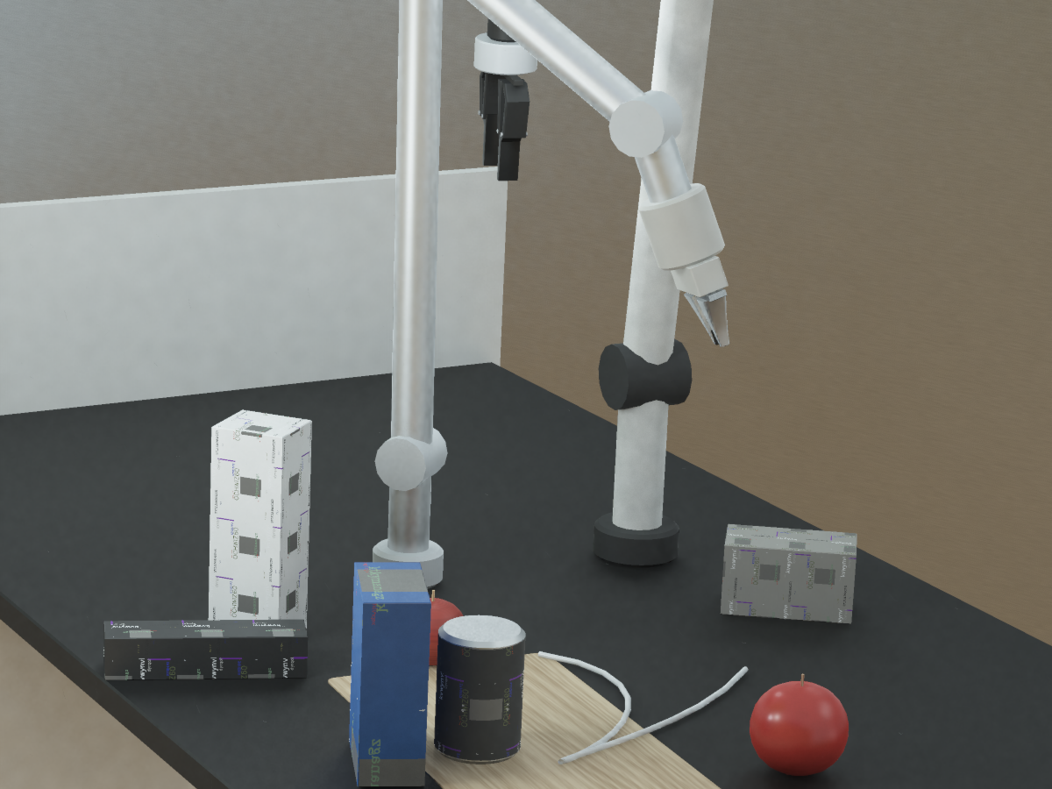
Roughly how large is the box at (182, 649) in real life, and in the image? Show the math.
True size ≈ 18.1 cm
Edges: (103, 650), (307, 648)
Size in pixels = √((307 - 103)² + (650 - 648)²) = 204 px
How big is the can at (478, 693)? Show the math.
True size ≈ 12.5 cm
Edges: (476, 764), (482, 616)
Size in pixels = √((482 - 476)² + (764 - 616)²) = 148 px
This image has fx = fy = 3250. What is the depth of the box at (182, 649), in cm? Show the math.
Depth = focal length × true size / size in pixels = 3250 × 18.1 / 204 = 288.4 cm
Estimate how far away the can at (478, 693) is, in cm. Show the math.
Depth = focal length × true size / size in pixels = 3250 × 12.5 / 148 = 274.5 cm
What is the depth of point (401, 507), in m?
3.162
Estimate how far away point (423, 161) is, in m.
3.070
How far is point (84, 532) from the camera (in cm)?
330.2
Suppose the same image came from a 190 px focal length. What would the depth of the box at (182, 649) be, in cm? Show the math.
Depth = focal length × true size / size in pixels = 190 × 18.1 / 204 = 16.9 cm
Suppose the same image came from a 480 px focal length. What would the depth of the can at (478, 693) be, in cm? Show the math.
Depth = focal length × true size / size in pixels = 480 × 12.5 / 148 = 40.5 cm
